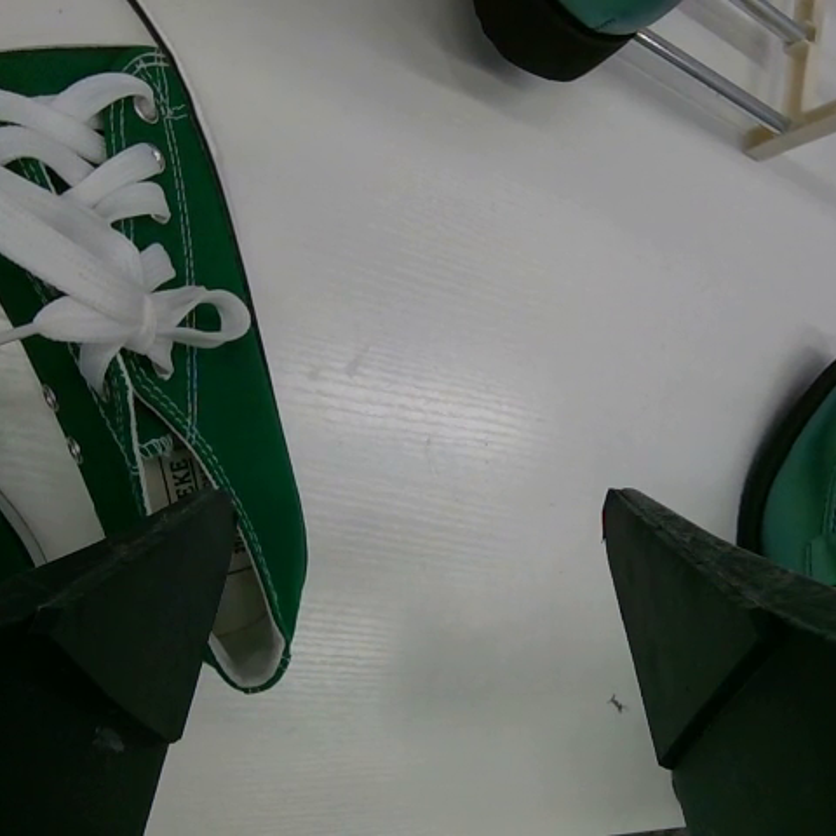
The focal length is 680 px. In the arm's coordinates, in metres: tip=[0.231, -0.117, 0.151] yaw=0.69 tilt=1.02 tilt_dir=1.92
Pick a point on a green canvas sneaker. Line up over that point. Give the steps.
Green canvas sneaker: pixel (61, 155)
Spot straight below the gripper: (283, 483)
Error right in the picture ~ -0.072 m
Error up in the picture ~ 0.095 m
Picture right, in the arm's axes = (cos(yaw), sin(yaw)) = (cos(0.69), sin(0.69)) = (0.771, 0.637)
Picture up, in the arm's axes = (-sin(yaw), cos(yaw)) = (-0.637, 0.771)
Move = error right * picture right + error up * picture up = -0.072 * (0.771, 0.637) + 0.095 * (-0.637, 0.771) = (-0.116, 0.027) m
Target = tip + move = (0.231, -0.117) + (-0.116, 0.027) = (0.115, -0.090) m
Distance to move = sqrt((-0.116)**2 + 0.027**2) = 0.119 m
Lined up already (within 0.02 m)? 0.119 >= 0.02, so no
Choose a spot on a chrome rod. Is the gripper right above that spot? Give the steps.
Chrome rod: pixel (770, 117)
Spot straight below the gripper: (283, 483)
Error right in the picture ~ 0.277 m
Error up in the picture ~ 0.201 m
Picture right, in the arm's axes = (cos(yaw), sin(yaw)) = (cos(0.69), sin(0.69)) = (0.771, 0.637)
Picture up, in the arm's axes = (-sin(yaw), cos(yaw)) = (-0.637, 0.771)
Move = error right * picture right + error up * picture up = 0.277 * (0.771, 0.637) + 0.201 * (-0.637, 0.771) = (0.086, 0.331) m
Target = tip + move = (0.231, -0.117) + (0.086, 0.331) = (0.317, 0.214) m
Distance to move = sqrt(0.086**2 + 0.331**2) = 0.342 m
Lined up (within 0.02 m)? 0.342 >= 0.02, so no
